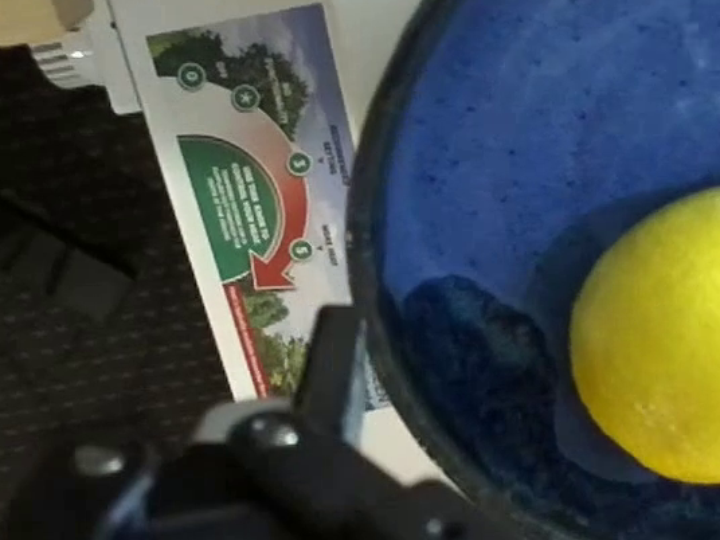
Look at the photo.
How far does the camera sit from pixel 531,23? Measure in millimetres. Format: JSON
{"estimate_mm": 228}
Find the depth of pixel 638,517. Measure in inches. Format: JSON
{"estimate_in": 9.9}
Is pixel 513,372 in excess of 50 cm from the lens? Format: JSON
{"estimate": false}
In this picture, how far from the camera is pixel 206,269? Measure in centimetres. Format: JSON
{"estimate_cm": 46.8}
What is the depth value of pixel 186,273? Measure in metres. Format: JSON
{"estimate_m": 1.173}
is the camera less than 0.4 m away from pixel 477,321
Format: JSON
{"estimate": true}
